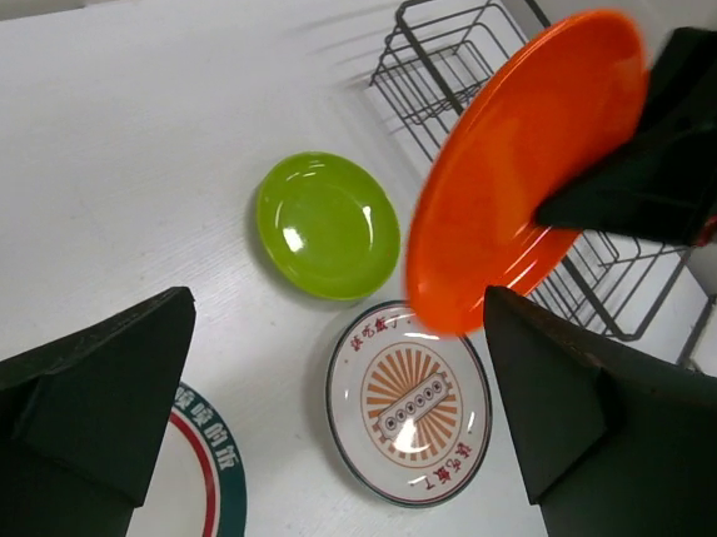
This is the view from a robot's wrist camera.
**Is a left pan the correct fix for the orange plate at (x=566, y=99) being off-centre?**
no

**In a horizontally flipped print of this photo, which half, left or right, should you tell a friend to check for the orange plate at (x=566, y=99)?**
left

